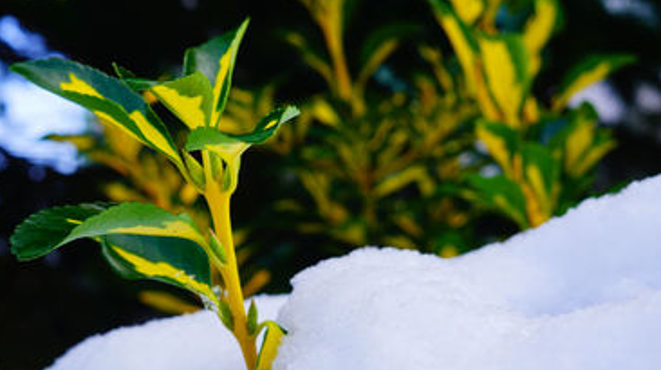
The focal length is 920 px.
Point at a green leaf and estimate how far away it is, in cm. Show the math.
Pixel: (98, 224)
Opposite edges: (13, 233), (192, 221)
Size in the image = sqrt((192 - 13)**2 + (233 - 221)**2) = 179 px
True size ~ 5.2 cm
Depth = focal length * true size / size in the image = 920 * 5.2 / 179 = 26.7 cm
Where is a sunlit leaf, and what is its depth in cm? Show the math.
Pixel: (102, 100)
Opposite edges: (15, 64), (177, 152)
Size in the image = sqrt((177 - 15)**2 + (152 - 64)**2) = 184 px
True size ~ 5.6 cm
Depth = focal length * true size / size in the image = 920 * 5.6 / 184 = 28.0 cm
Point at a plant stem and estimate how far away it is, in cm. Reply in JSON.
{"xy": [230, 268], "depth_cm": 28.3}
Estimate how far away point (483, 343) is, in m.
0.256
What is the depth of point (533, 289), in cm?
30.9
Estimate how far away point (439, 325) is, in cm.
26.1
